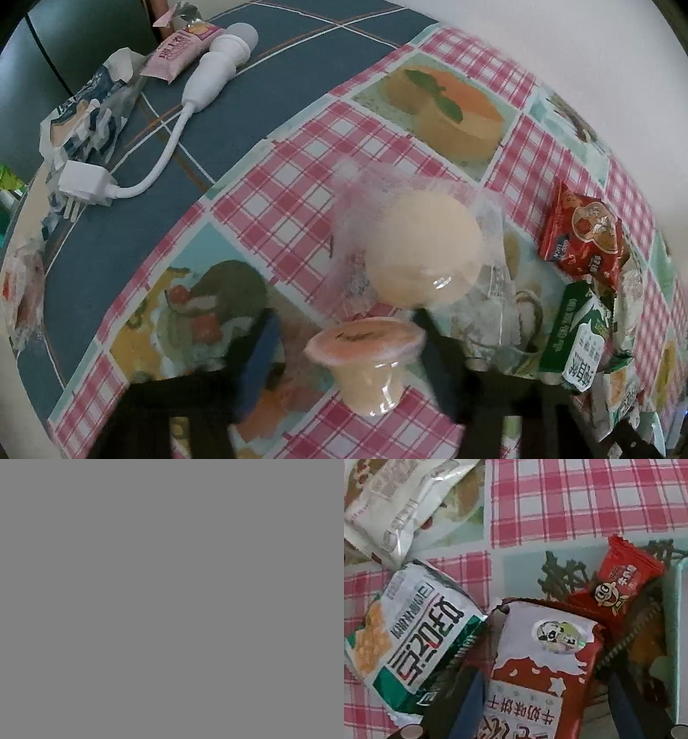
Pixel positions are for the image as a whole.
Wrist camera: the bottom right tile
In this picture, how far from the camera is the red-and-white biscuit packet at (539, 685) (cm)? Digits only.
11.3
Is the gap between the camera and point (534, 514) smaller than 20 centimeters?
Yes
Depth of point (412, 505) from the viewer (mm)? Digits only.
153
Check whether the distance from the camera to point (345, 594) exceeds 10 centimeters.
Yes
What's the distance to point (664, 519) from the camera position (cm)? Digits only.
14.0
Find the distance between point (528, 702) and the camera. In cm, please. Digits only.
11.3
